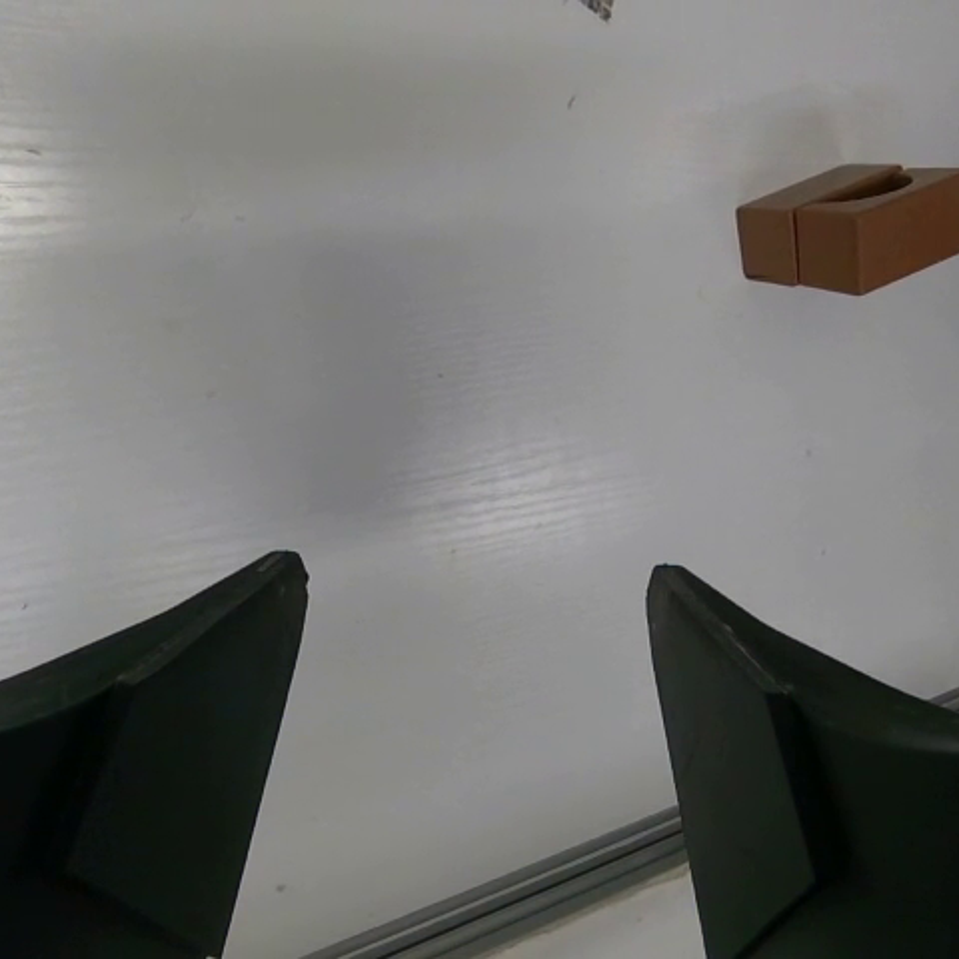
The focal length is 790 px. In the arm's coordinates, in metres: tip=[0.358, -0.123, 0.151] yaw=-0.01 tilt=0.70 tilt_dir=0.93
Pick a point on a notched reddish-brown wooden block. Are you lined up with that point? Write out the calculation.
Notched reddish-brown wooden block: at (856, 228)
Spot straight below the gripper: (307, 413)
Offset right in the picture ≈ 0.179 m
Offset up in the picture ≈ 0.061 m
Picture right, in the arm's axes = (cos(yaw), sin(yaw)) = (cos(-0.01), sin(-0.01)) = (1.000, -0.010)
Picture up, in the arm's axes = (-sin(yaw), cos(yaw)) = (0.010, 1.000)
Move = offset right × picture right + offset up × picture up = 0.179 × (1.000, -0.010) + 0.061 × (0.010, 1.000) = (0.180, 0.059) m
New position = tip + move = (0.358, -0.123) + (0.180, 0.059) = (0.538, -0.064) m
Length of the move = √(0.180² + 0.059²) = 0.189 m
Lined up (within 0.02 m)? 0.189 ≥ 0.02, so no
